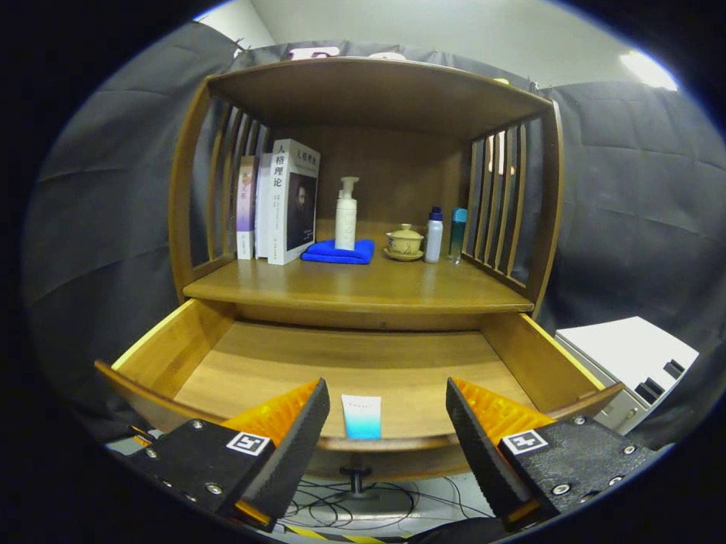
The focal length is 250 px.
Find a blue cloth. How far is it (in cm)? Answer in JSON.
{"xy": [322, 253], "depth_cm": 49.0}
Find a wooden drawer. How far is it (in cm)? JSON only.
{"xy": [215, 361], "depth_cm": 30.0}
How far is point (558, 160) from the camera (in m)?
0.26
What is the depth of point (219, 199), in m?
0.36
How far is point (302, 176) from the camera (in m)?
0.46
